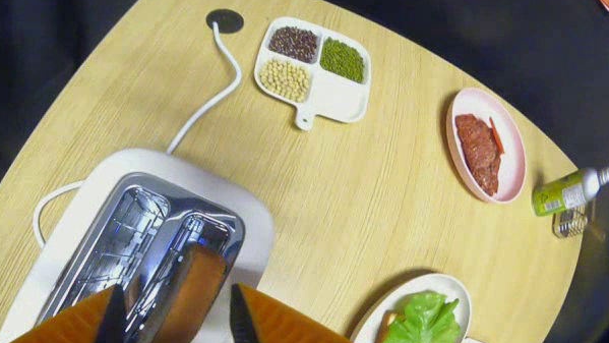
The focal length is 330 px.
In camera coordinates, the wooden table near (332, 206) has a depth of 39.8 cm.
The picture puts the spot at pixel (330, 62) at a depth of 44.7 cm.
The spot at pixel (307, 248) sits 37.1 cm from the camera.
